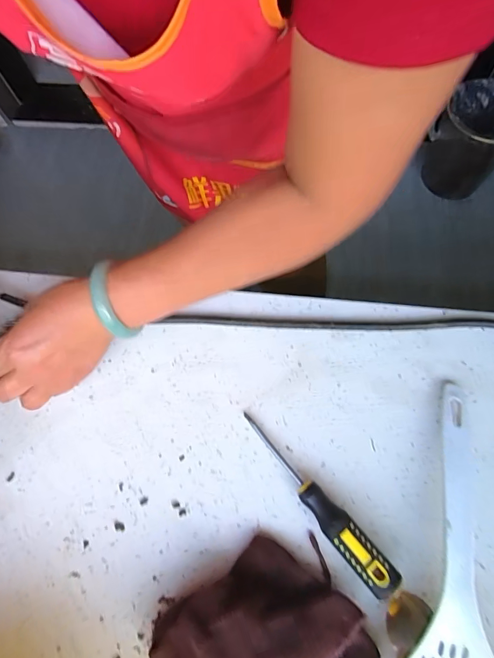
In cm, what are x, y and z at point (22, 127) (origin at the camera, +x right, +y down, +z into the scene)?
(-89.0, -79.8, 149.5)

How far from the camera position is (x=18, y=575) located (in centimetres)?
30.5

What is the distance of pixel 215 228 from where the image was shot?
0.862ft

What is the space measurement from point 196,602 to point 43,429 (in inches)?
7.77

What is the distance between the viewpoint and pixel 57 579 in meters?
0.303

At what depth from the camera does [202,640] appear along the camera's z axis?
25.1 centimetres

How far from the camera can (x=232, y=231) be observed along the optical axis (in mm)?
260

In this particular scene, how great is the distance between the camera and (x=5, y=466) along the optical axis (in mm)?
336

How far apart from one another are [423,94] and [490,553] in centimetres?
32.8

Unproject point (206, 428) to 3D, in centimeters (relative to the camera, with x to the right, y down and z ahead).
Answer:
(-3.6, 8.9, 33.6)

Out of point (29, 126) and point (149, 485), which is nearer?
point (149, 485)

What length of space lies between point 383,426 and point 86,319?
26.4 centimetres

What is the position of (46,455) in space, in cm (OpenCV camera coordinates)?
(-17.9, 11.3, 33.7)

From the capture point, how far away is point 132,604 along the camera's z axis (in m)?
0.294

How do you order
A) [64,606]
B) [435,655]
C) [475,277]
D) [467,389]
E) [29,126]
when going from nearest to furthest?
[435,655]
[64,606]
[467,389]
[475,277]
[29,126]

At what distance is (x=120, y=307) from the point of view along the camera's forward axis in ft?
0.947

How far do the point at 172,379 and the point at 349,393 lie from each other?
163mm

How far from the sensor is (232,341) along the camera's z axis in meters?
0.361

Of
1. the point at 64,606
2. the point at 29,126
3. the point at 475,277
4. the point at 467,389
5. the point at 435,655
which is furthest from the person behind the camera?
the point at 29,126

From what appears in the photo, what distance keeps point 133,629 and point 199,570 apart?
0.063 m

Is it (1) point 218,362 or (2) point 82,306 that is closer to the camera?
(2) point 82,306

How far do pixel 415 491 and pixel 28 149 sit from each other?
5.741ft

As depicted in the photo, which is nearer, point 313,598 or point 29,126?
point 313,598
